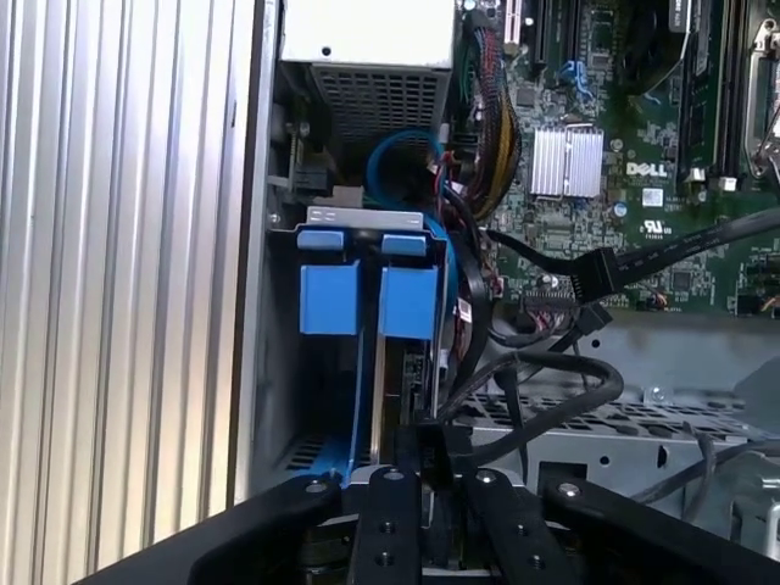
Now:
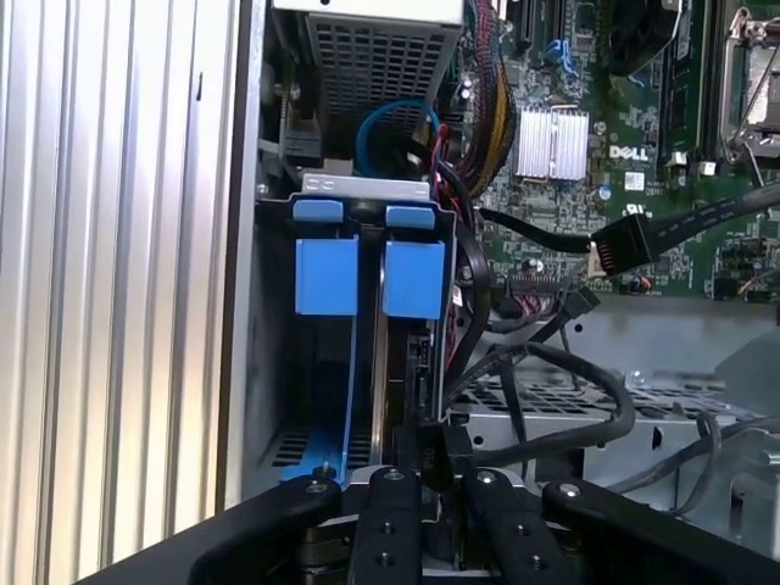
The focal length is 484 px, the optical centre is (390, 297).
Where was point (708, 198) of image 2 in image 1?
[732, 213]
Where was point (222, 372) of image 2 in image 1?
[233, 384]
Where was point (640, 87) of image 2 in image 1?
[656, 104]
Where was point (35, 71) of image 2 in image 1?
[92, 106]
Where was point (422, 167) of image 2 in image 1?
[431, 190]
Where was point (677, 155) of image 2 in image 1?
[695, 171]
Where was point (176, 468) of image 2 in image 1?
[209, 467]
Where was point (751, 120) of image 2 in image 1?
[776, 133]
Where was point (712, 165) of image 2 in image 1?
[732, 180]
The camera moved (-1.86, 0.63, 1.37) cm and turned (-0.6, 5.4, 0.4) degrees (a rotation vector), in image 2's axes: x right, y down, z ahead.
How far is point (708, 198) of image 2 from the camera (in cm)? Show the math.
In image 1: (732, 213)
Lens distortion: small
With the camera's turn undone = (732, 213) rotated by (0.6, -5.4, -0.4) degrees = (668, 211)
Shift in x = 668 - 708 = -40 px
Pixels from centre = 668 - 390 = 278 px
Depth = (focal length · move right - pixels from centre · move ahead) / shift = (484 · (-1.86) - 278 · 1.37) / (-40) = (-900.24 - 380.86) / (-40) = -1281.1 / (-40) = 32.0 cm
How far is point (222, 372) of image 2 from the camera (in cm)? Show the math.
In image 1: (233, 384)
Lens distortion: small
With the camera's turn undone = (233, 384) rotated by (0.6, -5.4, -0.4) degrees = (182, 383)
Shift in x = 182 - 222 = -40 px
Pixels from centre = 182 - 390 = -208 px
Depth = (focal length · move right - pixels from centre · move ahead) / shift = (484 · (-1.86) - (-208) · 1.37) / (-40) = (-900.24 - (-284.96)) / (-40) = -615.28 / (-40) = 15.4 cm
